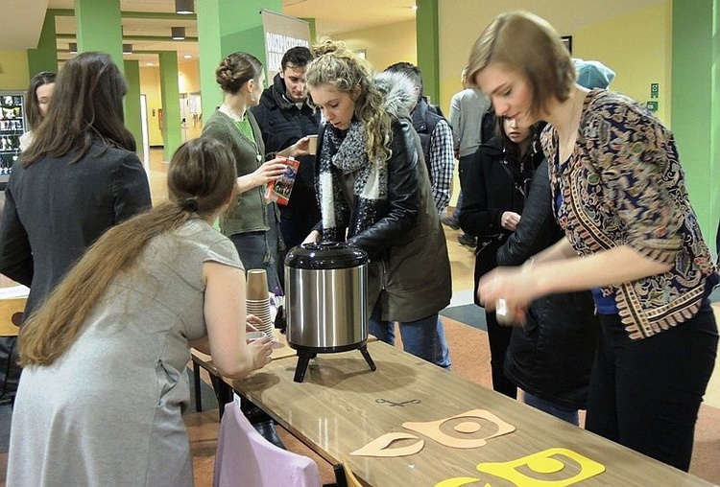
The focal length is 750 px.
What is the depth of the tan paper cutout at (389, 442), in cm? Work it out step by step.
Edges: (353, 451), (420, 451)
Physical size ≈ 12.6 cm
Apparent size = 420 - 353 = 67 px
Distance = focal length * physical size / apparent size = 750 * 12.6 / 67 = 141.0 cm
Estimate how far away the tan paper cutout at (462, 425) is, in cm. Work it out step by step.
Edges: (402, 424), (515, 430)
Physical size ≈ 22.0 cm
Apparent size = sqrt((515 - 402)^2 + (430 - 424)^2) = 113 px
Distance = focal length * physical size / apparent size = 750 * 22.0 / 113 = 146.0 cm
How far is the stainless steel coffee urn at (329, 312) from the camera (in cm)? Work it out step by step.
Edges: (293, 248), (303, 381)
Physical size ≈ 32.4 cm
Apparent size = sqrt((303 - 293)^2 + (381 - 248)^2) = 133 px
Distance = focal length * physical size / apparent size = 750 * 32.4 / 133 = 182.7 cm
